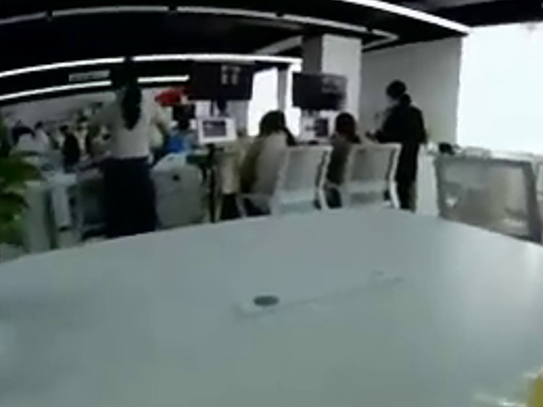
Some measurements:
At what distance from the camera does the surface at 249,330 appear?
50.0 centimetres

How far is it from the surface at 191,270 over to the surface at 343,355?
34.5 centimetres

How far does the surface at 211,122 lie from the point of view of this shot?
339.8 centimetres

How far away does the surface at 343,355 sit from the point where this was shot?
44.0 centimetres

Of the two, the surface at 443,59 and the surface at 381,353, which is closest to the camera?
the surface at 381,353

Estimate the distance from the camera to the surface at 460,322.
49.9 centimetres

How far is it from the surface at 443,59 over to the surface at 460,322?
489.0 centimetres

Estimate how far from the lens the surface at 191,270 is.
71.1 centimetres

